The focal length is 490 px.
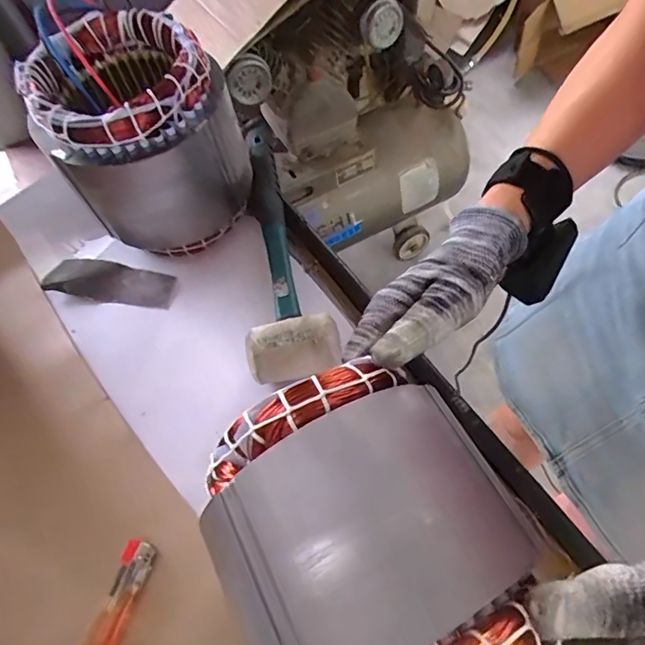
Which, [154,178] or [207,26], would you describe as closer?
[154,178]

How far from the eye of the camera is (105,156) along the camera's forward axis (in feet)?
1.22

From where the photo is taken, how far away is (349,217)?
1.13m

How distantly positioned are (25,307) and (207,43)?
23.58 inches

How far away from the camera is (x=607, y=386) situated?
1.397 ft

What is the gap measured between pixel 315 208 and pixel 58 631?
0.91m

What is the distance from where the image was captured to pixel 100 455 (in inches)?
15.86

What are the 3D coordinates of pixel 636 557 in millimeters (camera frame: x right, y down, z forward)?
(279, 209, 419)

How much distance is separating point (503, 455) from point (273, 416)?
0.20 metres

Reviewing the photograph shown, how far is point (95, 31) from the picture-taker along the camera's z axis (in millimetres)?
405

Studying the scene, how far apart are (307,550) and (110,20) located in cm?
41.8

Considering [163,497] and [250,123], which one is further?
[250,123]

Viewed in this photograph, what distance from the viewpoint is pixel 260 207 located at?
1.626 feet

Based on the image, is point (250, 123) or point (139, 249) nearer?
point (139, 249)

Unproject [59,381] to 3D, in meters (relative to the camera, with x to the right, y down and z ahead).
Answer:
(-0.224, 0.051, 0.434)

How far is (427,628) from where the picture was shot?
185 mm

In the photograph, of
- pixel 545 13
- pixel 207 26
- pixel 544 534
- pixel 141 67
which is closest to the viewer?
pixel 544 534

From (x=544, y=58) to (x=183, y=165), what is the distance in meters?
1.91

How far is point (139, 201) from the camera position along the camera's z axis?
41.2 cm

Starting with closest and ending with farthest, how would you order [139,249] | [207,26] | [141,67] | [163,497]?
[163,497], [141,67], [139,249], [207,26]

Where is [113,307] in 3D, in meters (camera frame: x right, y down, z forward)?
(-0.191, -0.014, 0.465)

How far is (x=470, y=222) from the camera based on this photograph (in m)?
0.31

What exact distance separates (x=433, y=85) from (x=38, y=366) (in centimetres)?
100.4
